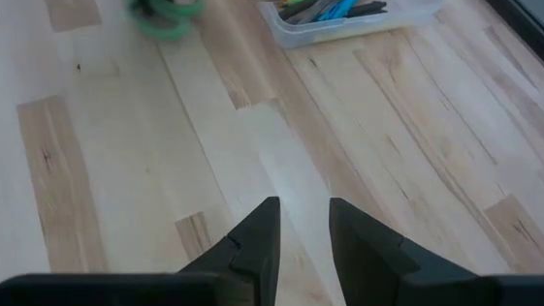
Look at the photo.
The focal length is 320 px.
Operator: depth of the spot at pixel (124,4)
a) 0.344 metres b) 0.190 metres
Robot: a)
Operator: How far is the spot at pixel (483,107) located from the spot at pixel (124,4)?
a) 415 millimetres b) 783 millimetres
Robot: a)
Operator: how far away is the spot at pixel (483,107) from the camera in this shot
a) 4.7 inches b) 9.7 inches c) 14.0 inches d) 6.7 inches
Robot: c)
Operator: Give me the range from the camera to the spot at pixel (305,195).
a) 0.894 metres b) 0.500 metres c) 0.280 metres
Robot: c)
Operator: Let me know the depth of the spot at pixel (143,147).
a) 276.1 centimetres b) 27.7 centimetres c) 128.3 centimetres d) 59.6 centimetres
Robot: b)
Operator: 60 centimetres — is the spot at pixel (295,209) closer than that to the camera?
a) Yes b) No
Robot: a)
